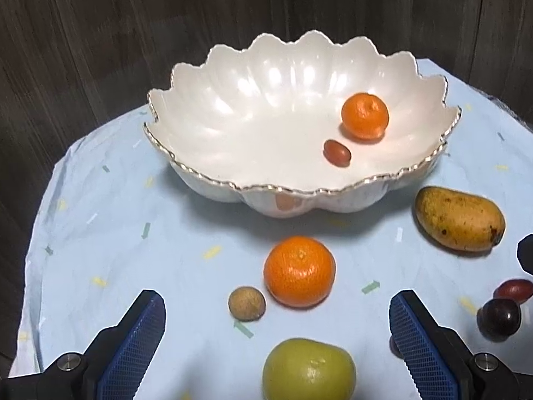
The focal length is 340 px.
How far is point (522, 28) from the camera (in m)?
0.34
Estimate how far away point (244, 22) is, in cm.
54.9
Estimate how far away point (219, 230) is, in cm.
25.8
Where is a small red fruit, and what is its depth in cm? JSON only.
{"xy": [336, 151], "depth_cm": 28.9}
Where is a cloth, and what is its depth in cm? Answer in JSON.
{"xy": [106, 247], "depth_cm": 24.8}
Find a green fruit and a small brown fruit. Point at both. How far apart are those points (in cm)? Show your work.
Green fruit: pixel (309, 381), depth ≈ 13.7 cm
Small brown fruit: pixel (246, 302), depth ≈ 19.6 cm
Difference in the image plane ≈ 3.9 cm
Depth difference = 19.6 - 13.7 = 5.9 cm
Total distance = √(difference in the image plane² + depth difference²) = √(3.9² + 5.9²) = 7.1 cm
